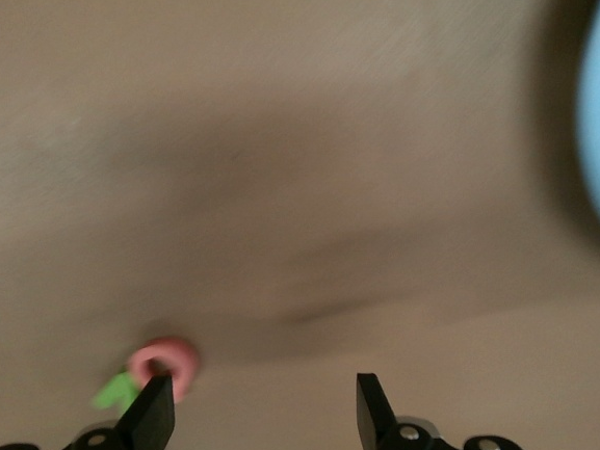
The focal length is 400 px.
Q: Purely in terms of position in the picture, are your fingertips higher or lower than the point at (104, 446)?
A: higher
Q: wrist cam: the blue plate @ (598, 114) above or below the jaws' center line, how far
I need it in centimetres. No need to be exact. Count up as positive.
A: 11
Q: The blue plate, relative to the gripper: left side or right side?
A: right
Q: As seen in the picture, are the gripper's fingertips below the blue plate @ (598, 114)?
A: yes
